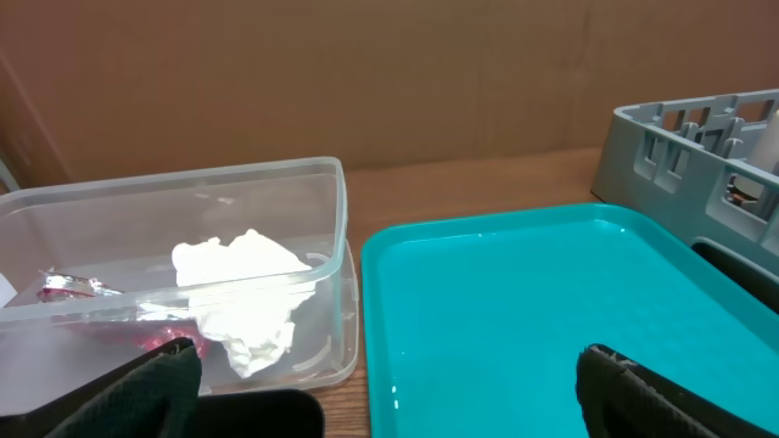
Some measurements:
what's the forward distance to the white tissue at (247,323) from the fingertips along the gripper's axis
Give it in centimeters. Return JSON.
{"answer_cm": 15.1}
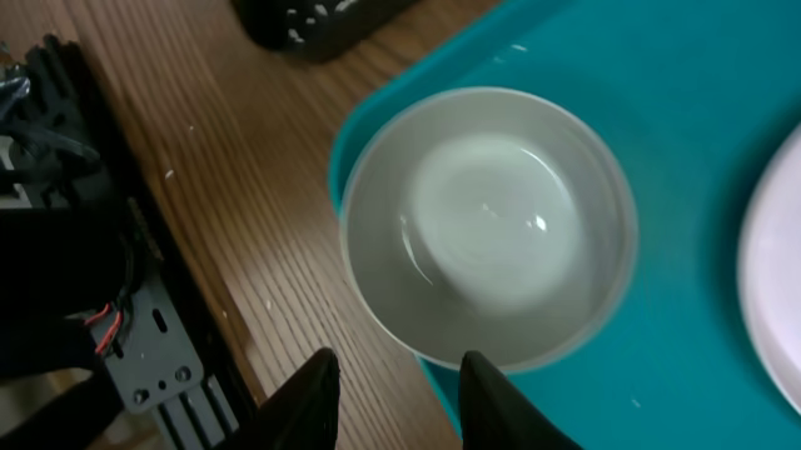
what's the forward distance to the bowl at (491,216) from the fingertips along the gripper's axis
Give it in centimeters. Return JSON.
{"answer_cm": 12.2}
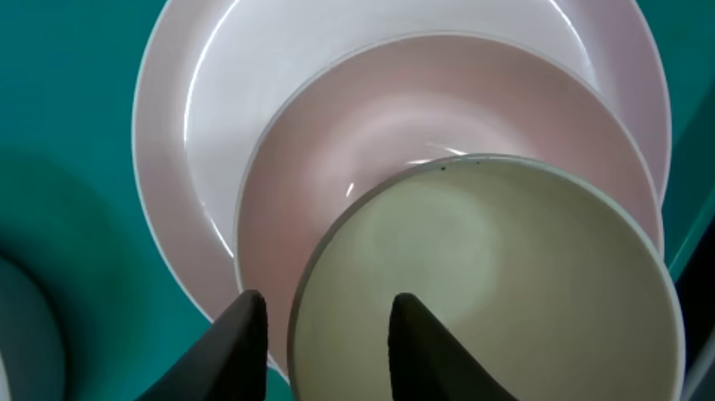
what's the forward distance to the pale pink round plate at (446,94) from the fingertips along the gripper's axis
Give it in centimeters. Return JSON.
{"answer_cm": 9.1}
